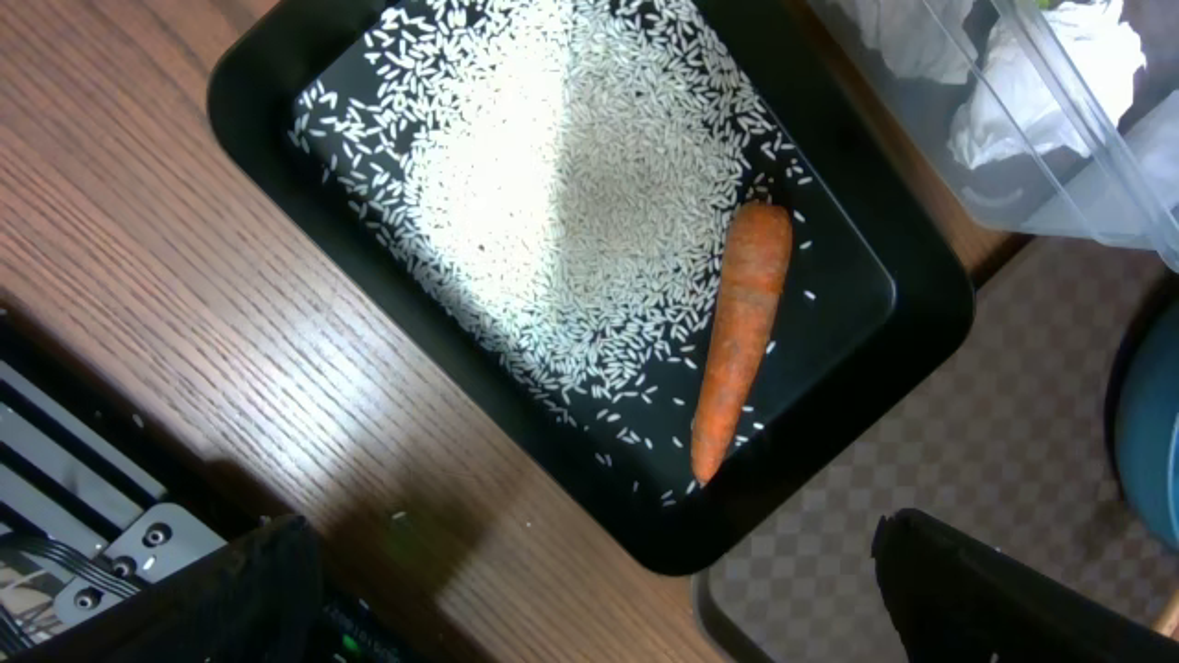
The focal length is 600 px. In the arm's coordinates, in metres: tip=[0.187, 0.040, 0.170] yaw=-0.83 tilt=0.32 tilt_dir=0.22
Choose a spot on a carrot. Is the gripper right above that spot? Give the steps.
Carrot: pixel (759, 245)
Going straight down, the gripper lands at: (528, 335)
Offset right in the image ≈ 0.094 m
Offset up in the image ≈ 0.041 m
Image right, in the arm's axes = (cos(yaw), sin(yaw)) = (cos(-0.83), sin(-0.83)) = (0.675, -0.738)
Image up, in the arm's axes = (-sin(yaw), cos(yaw)) = (0.738, 0.675)
Move = offset right * image right + offset up * image up = 0.094 * (0.675, -0.738) + 0.041 * (0.738, 0.675) = (0.094, -0.042) m
Goal = tip + move = (0.187, 0.040) + (0.094, -0.042) = (0.281, -0.002) m
Length of the move = sqrt(0.094^2 + (-0.042)^2) = 0.103 m
Lined up (within 0.02 m)? 0.103 >= 0.02, so no
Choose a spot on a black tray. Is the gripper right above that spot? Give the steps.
Black tray: pixel (866, 339)
Going straight down, the gripper lands at: (528, 335)
Offset right in the image ≈ 0.164 m
Offset up in the image ≈ -0.005 m
Image right, in the arm's axes = (cos(yaw), sin(yaw)) = (cos(-0.83), sin(-0.83)) = (0.675, -0.738)
Image up, in the arm's axes = (-sin(yaw), cos(yaw)) = (0.738, 0.675)
Move = offset right * image right + offset up * image up = 0.164 * (0.675, -0.738) + (-0.005) * (0.738, 0.675) = (0.107, -0.124) m
Goal = tip + move = (0.187, 0.040) + (0.107, -0.124) = (0.294, -0.084) m
Length of the move = sqrt(0.107^2 + (-0.124)^2) = 0.164 m
Lined up (within 0.02 m)? 0.164 >= 0.02, so no
